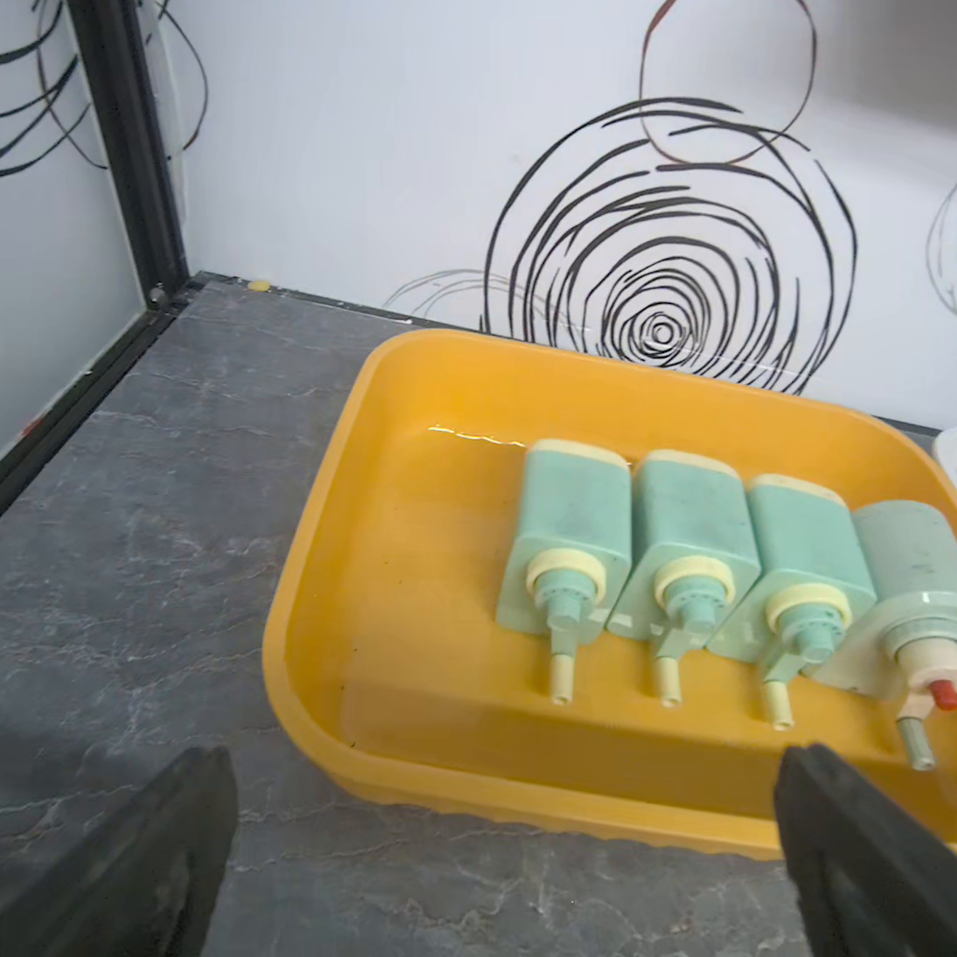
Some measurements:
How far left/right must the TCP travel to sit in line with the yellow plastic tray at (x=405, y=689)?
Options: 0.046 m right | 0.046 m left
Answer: 0.046 m left
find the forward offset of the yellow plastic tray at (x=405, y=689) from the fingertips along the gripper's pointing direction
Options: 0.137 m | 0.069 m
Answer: 0.137 m
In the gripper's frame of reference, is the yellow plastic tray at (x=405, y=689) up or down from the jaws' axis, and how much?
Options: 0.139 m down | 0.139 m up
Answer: 0.139 m down
